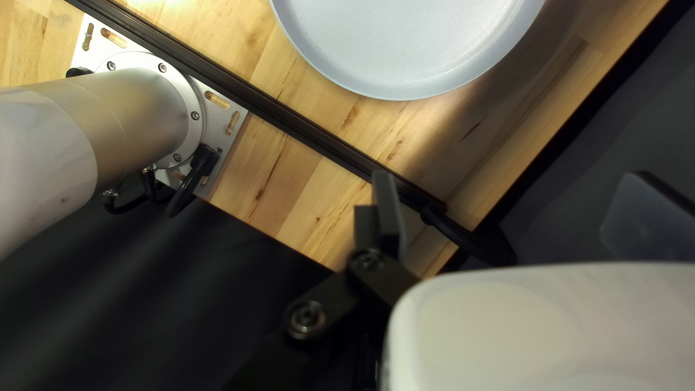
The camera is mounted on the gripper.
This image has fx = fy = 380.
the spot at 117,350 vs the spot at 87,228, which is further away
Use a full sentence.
Of the spot at 117,350 and the spot at 87,228, the one sitting further away is the spot at 87,228.
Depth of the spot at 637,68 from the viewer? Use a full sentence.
The spot at 637,68 lies at roughly 35.9 centimeters from the camera.
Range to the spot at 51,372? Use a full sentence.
The distance between the lens and the spot at 51,372 is 34.2 centimeters.
